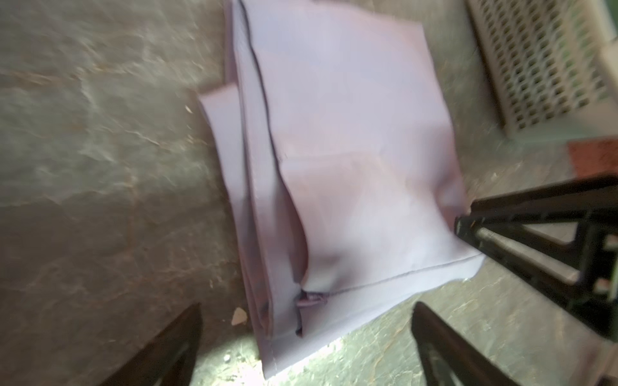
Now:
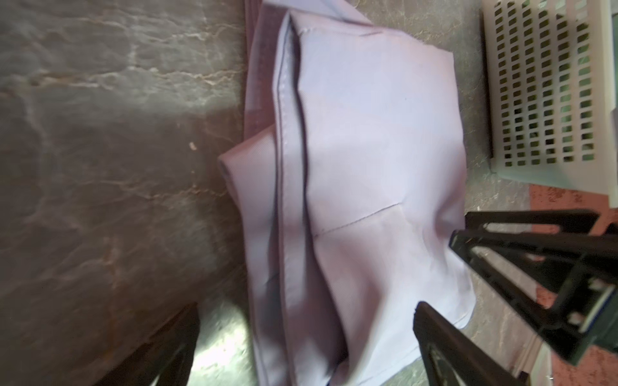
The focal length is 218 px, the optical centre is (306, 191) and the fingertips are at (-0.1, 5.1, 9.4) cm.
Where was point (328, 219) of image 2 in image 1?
[291, 148]
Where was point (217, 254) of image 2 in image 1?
[209, 188]
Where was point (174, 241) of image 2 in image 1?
[175, 175]
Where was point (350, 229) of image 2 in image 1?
[316, 162]
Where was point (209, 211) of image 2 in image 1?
[202, 156]
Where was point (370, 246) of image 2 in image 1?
[340, 180]
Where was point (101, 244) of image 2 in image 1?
[124, 172]
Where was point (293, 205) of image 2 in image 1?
[258, 135]
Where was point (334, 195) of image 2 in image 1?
[297, 131]
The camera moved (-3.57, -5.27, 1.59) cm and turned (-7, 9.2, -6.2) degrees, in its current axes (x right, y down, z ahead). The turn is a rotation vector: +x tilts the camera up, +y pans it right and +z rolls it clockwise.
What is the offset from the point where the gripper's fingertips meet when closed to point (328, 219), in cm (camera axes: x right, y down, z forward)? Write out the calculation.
Same point in image 1: (291, 148)
Lens distortion: small
Corrected for the turn = (291, 148) rotated by (7, -9.2, 6.2) degrees = (261, 115)
Shift in y = 115 - 219 = -104 px
Pixels from centre = 115 - 191 = -76 px
Depth = (focal length * move down - pixels from centre * move ahead) / shift = (218 * (-5.27) - (-76) * 1.59) / (-104) = (-1148.86 - (-120.84)) / (-104) = -1028.02 / (-104) = 9.9 cm
Right of the camera = (x - centre x) * depth / focal length = (328 - 306) * 9.9 / 218 = 1.0 cm
Down from the camera = (y - centre y) * depth / focal length = (219 - 191) * 9.9 / 218 = 1.3 cm
Offset = (right, down, depth) - fingertips = (1.0, 1.3, 9.9) - (-0.1, 5.1, 9.4) = (1.1, -3.8, 0.5) cm
Would the fingertips close on that exact spot? no
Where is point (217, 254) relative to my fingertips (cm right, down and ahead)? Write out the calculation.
Same point in image 1: (209, 188)
Lens distortion: small
Corrected for the turn = (209, 188) rotated by (7, -9.2, 6.2) degrees = (164, 146)
Shift in y = 146 - 254 = -108 px
Pixels from centre = 146 - 191 = -45 px
Depth = (focal length * move down - pixels from centre * move ahead) / shift = (218 * (-5.27) - (-45) * 1.59) / (-108) = (-1148.86 - (-71.55)) / (-108) = -1077.31 / (-108) = 10.0 cm
Right of the camera: about -4.1 cm
Down from the camera: about 2.7 cm
Offset = (right, down, depth) - fingertips = (-4.1, 2.7, 10.0) - (-0.1, 5.1, 9.4) = (-4.0, -2.4, 0.6) cm
Would the fingertips close on that exact spot? no
